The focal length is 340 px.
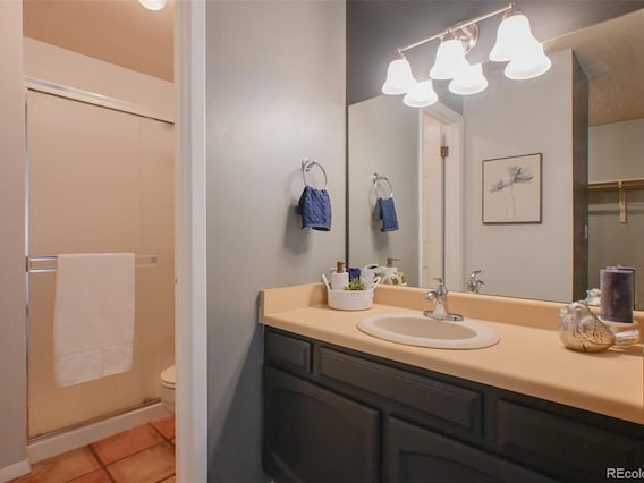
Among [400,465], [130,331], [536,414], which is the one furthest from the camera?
[130,331]

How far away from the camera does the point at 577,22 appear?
1.18m

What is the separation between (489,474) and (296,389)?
0.68 metres

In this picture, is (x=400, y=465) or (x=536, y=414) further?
(x=400, y=465)

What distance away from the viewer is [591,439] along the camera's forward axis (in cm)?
71

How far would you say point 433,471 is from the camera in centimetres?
94

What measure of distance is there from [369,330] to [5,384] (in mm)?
1689

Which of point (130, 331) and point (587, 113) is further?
point (130, 331)

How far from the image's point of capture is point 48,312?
1.93m

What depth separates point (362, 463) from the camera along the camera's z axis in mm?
1081

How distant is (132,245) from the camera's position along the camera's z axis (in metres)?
2.24

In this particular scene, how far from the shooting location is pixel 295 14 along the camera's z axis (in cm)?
155

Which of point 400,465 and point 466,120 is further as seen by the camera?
point 466,120

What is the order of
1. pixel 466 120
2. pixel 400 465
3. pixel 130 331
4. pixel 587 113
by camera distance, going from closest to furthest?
pixel 400 465
pixel 587 113
pixel 466 120
pixel 130 331

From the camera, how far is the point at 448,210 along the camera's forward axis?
60.8 inches

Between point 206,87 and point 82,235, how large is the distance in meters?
1.41

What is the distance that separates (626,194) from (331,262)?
3.76 feet

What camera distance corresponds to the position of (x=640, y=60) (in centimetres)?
109

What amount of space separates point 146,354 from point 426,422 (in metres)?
2.02

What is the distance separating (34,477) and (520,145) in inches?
103

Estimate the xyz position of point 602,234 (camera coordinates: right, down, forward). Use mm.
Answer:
(938, -25, 1145)

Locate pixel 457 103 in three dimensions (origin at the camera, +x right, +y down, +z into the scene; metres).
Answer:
(0.59, -0.60, 1.49)

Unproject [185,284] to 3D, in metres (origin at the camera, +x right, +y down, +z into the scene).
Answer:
(-0.49, 0.15, 1.21)
